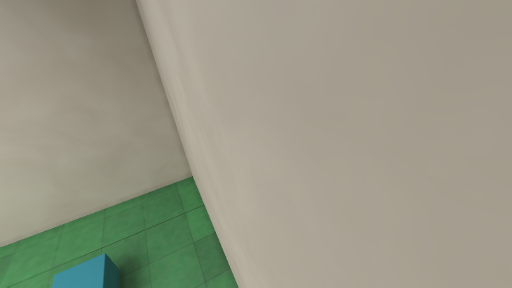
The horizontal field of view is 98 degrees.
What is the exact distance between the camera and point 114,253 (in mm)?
1686

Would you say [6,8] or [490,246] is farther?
[6,8]

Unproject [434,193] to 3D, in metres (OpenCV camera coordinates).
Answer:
(0.072, 0.020, 0.091)

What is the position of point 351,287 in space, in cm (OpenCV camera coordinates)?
(7.3, 11.0, 17.3)

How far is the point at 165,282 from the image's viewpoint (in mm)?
1482

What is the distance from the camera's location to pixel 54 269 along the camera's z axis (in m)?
1.622

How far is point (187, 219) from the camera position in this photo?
188.8cm

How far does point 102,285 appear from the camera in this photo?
1.286 metres

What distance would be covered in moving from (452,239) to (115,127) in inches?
81.72

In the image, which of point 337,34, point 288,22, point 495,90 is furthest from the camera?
point 288,22

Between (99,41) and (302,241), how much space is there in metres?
1.832

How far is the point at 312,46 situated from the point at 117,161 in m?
2.170

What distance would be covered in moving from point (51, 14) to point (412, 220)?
76.60 inches

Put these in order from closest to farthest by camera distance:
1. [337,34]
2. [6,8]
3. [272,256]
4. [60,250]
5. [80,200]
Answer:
[337,34], [272,256], [6,8], [60,250], [80,200]

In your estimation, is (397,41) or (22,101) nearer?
(397,41)

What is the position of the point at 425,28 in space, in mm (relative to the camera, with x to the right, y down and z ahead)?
(57, -39, 75)

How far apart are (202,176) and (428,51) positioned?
3.779 ft

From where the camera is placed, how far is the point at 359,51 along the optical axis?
10.1 cm

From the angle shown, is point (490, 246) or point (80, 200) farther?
point (80, 200)

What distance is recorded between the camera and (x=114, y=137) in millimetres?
1813

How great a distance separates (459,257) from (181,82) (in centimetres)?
72.6

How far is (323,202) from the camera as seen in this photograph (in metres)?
0.170

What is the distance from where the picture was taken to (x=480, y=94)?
2.68 inches
